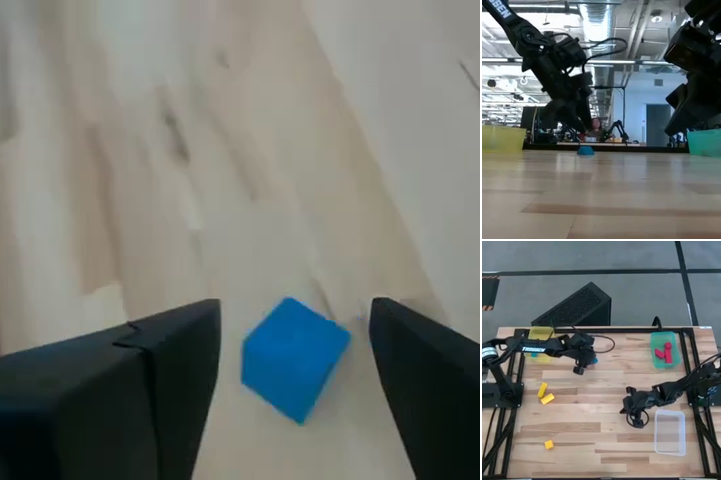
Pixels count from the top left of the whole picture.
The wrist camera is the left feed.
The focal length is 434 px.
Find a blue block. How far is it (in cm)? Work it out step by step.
Pixel: (294, 359)
Opposite edges: (264, 399), (315, 312)
Apparent size = sqrt((315 - 264)**2 + (399 - 312)**2) = 101 px
Actual size ~ 3.9 cm
Distance = focal length * actual size / apparent size = 434 * 3.9 / 101 = 16.8 cm
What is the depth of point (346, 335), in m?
0.164
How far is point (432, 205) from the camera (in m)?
0.163
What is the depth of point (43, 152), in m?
0.252
